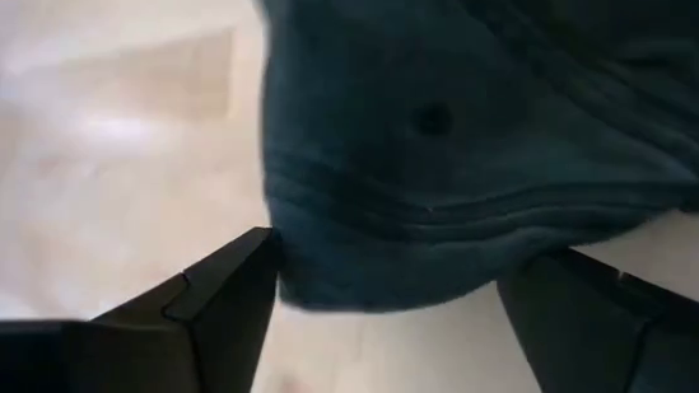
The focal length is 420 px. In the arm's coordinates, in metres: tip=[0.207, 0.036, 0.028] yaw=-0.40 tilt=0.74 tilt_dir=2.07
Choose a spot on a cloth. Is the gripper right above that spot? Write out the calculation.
Cloth: at (506, 111)
Where the gripper would land: (387, 236)
Error right in the picture ≈ 0.029 m
Error up in the picture ≈ 0.032 m
Picture right, in the arm's axes = (cos(yaw), sin(yaw)) = (cos(-0.40), sin(-0.40)) = (0.921, -0.389)
Picture up, in the arm's axes = (-sin(yaw), cos(yaw)) = (0.389, 0.921)
Move = error right × picture right + error up × picture up = 0.029 × (0.921, -0.389) + 0.032 × (0.389, 0.921) = (0.039, 0.018) m
Goal = tip + move = (0.207, 0.036) + (0.039, 0.018) = (0.246, 0.054) m
Distance to move = √(0.039² + 0.018²) = 0.043 m
Lined up (within 0.02 m)? 0.043 ≥ 0.02, so no
